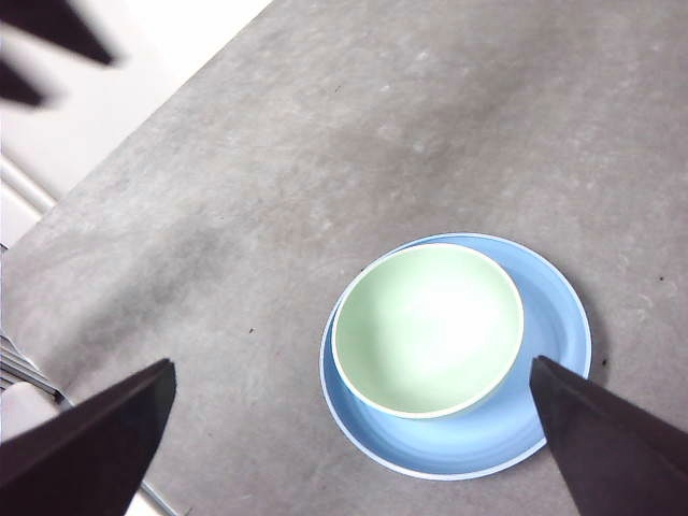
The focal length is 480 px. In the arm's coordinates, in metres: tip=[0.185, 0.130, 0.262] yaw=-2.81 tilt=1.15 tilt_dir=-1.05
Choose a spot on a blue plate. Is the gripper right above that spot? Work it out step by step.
Blue plate: at (490, 435)
Where the gripper would land: below the image
Error right in the image ~ 0.005 m
Error up in the image ~ 0.073 m
Image right, in the arm's axes = (cos(yaw), sin(yaw)) = (cos(-2.81), sin(-2.81)) = (-0.946, -0.326)
Image up, in the arm's axes = (-sin(yaw), cos(yaw)) = (0.326, -0.946)
Move = error right * image right + error up * image up = 0.005 * (-0.946, -0.326) + 0.073 * (0.326, -0.946) = (0.019, -0.071) m
Goal = tip + move = (0.185, 0.130) + (0.019, -0.071) = (0.204, 0.059) m
Distance to move = sqrt(0.019**2 + (-0.071)**2) = 0.073 m
Lined up (within 0.02 m)? 0.073 >= 0.02, so no
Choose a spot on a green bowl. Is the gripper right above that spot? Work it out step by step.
Green bowl: at (428, 330)
Where the gripper would land: below the image
Error right in the image ~ -0.026 m
Error up in the image ~ 0.156 m
Image right, in the arm's axes = (cos(yaw), sin(yaw)) = (cos(-2.81), sin(-2.81)) = (-0.946, -0.326)
Image up, in the arm's axes = (-sin(yaw), cos(yaw)) = (0.326, -0.946)
Move = error right * image right + error up * image up = -0.026 * (-0.946, -0.326) + 0.156 * (0.326, -0.946) = (0.075, -0.139) m
Goal = tip + move = (0.185, 0.130) + (0.075, -0.139) = (0.260, -0.009) m
Distance to move = sqrt(0.075**2 + (-0.139)**2) = 0.158 m
Lined up (within 0.02 m)? 0.158 >= 0.02, so no
